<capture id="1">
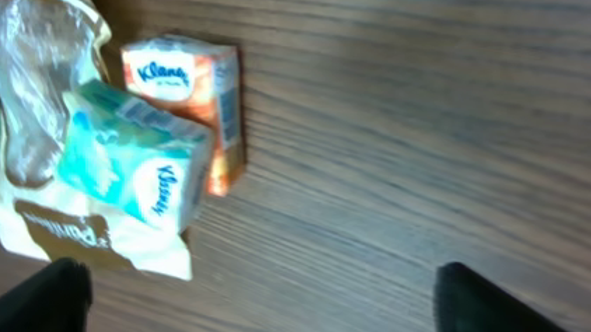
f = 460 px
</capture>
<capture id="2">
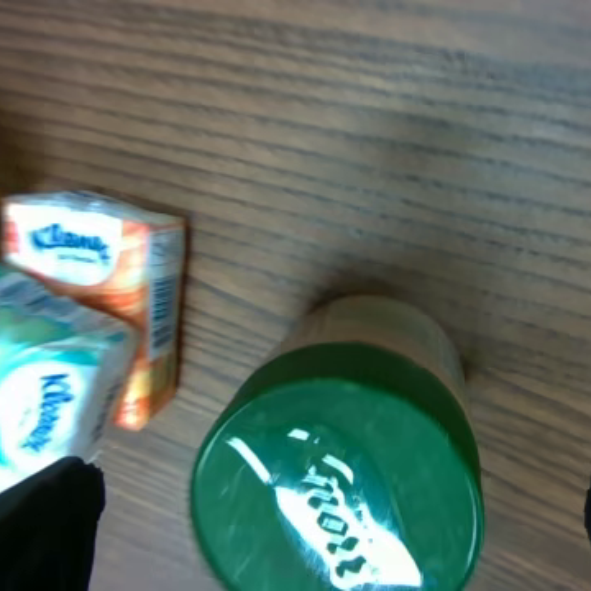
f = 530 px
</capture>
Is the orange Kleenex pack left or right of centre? Left
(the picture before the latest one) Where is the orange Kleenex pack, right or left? Left
